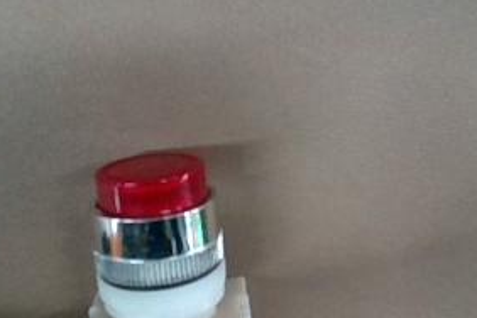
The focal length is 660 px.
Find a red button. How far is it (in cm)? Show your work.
Location: (153, 185)
Edge pixels: (97, 185), (207, 185)
Size in the image = 207 - 97 = 110 px
Real size ≈ 2.2 cm
Distance = focal length · real size / size in the image = 660 · 2.2 / 110 = 13.2 cm
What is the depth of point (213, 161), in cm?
15.3
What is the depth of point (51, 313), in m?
0.161
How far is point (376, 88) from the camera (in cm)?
15.1
